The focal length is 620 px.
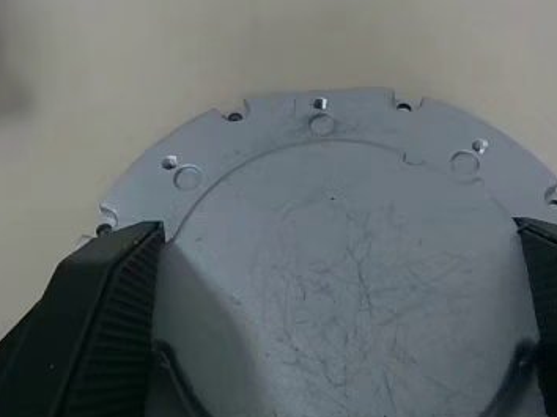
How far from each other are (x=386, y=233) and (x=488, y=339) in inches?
0.82

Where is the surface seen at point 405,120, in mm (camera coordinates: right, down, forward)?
(23, -16, 111)

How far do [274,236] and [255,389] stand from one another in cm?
2.3

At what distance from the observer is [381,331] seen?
90 mm

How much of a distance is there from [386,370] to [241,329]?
21 millimetres

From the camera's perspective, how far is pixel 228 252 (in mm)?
96

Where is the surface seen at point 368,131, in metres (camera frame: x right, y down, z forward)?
(0.016, -0.014, 0.109)

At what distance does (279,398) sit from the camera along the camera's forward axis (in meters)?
0.09

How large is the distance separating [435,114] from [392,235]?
0.094ft

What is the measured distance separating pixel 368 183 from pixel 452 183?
0.01 m

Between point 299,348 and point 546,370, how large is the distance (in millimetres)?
34

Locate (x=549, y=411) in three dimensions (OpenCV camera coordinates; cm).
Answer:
(3.7, 2.8, 8.7)

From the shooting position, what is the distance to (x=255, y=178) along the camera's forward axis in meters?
0.10

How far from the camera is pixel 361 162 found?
0.10m

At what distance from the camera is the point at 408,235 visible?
0.10m

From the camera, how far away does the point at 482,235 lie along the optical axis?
0.318 feet

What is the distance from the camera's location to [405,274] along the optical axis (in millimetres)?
94

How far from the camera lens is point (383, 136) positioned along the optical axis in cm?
10.9
